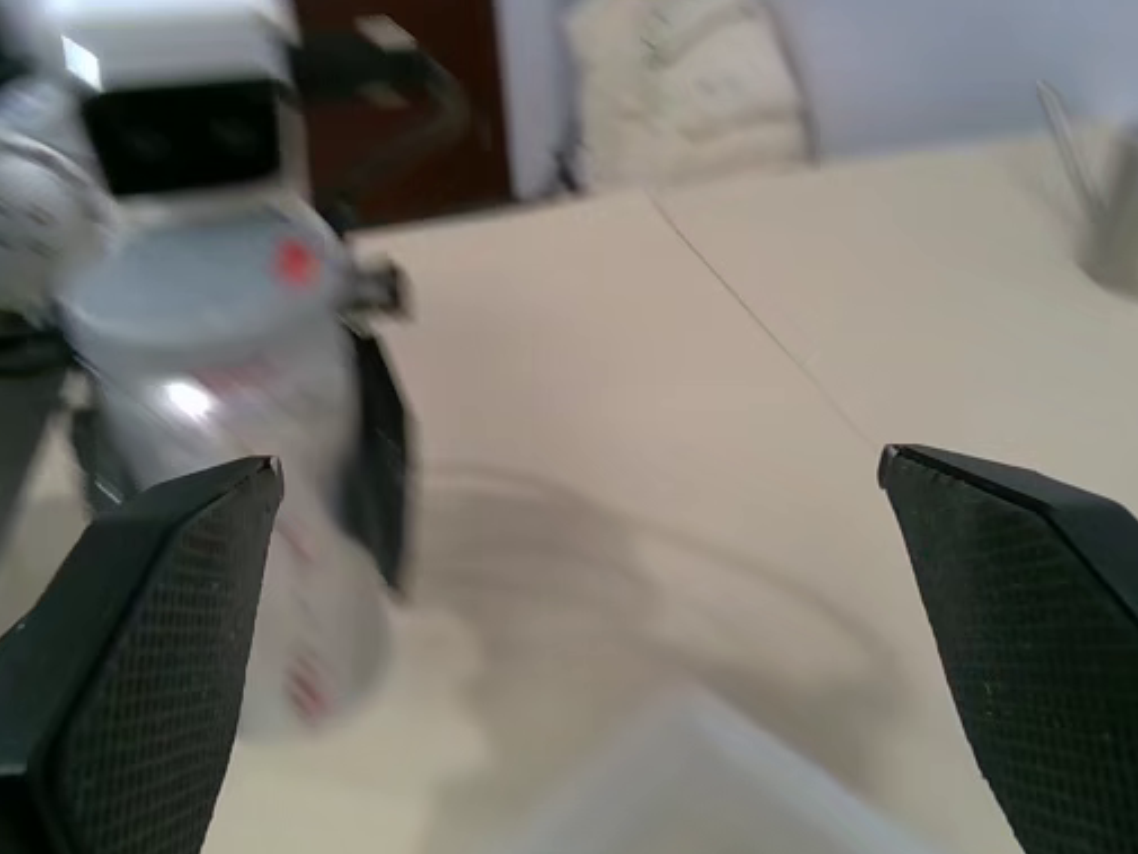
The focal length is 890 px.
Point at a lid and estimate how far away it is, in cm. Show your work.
Pixel: (199, 291)
Edge pixels: (67, 321), (345, 262)
Span in pixels = sqrt((345 - 67)^2 + (321 - 262)^2) = 284 px
Real span: about 5.2 cm
Distance = focal length * real span / span in pixels = 890 * 5.2 / 284 = 16.3 cm
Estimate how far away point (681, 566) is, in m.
0.346
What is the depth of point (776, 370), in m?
0.463
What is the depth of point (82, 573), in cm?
6.8
